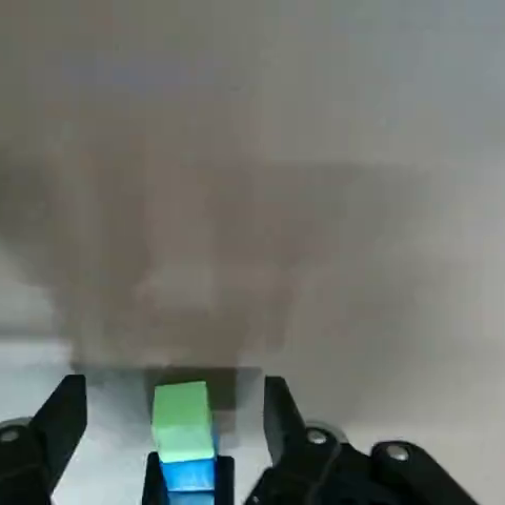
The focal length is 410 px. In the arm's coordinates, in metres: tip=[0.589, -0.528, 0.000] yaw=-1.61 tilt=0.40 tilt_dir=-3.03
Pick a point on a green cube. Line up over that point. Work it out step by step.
Green cube: at (181, 413)
Going straight down, the gripper lands at: (176, 390)
Error right in the picture ≈ 0.002 m
Error up in the picture ≈ 0.014 m (measured in the arm's xy plane; from this camera angle, the point appears below the landing spot)
Picture right, in the arm's axes = (cos(yaw), sin(yaw)) = (cos(-1.61), sin(-1.61)) = (-0.039, -0.999)
Picture up, in the arm's axes = (-sin(yaw), cos(yaw)) = (0.999, -0.039)
Move = error right · picture right + error up · picture up = 0.002 · (-0.039, -0.999) + 0.014 · (0.999, -0.039) = (0.014, -0.003) m
Target = tip + move = (0.589, -0.528) + (0.014, -0.003) = (0.603, -0.531) m
Distance to move = √(0.014² + (-0.003)²) = 0.014 m
Lined up already (within 0.02 m)? 0.014 < 0.02, so yes
